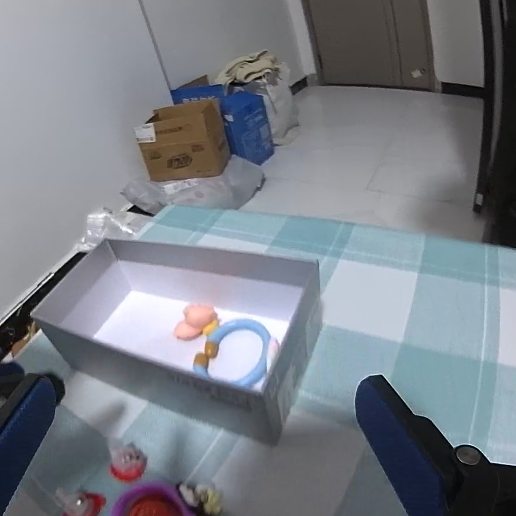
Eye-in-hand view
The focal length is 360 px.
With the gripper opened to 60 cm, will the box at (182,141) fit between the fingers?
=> yes
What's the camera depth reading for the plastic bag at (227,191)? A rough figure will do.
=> approximately 115 cm
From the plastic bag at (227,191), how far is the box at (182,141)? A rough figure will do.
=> approximately 22 cm
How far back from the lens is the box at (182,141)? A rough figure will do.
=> approximately 111 cm
